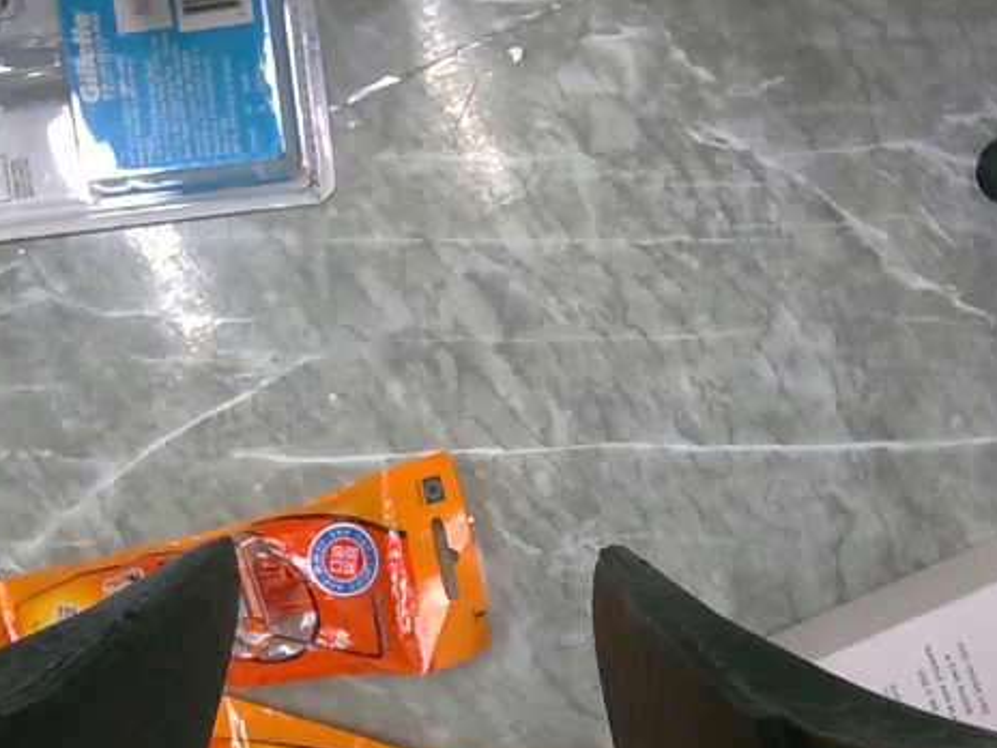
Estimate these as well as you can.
- Suppose the box at pixel 993,639 and a cup placed at the exact middle of the image trade positions. Which way does the cup travel, left or right?
- Right.
- Which side of the image centre is crowded by the box at pixel 993,639, left or right?
- Right.
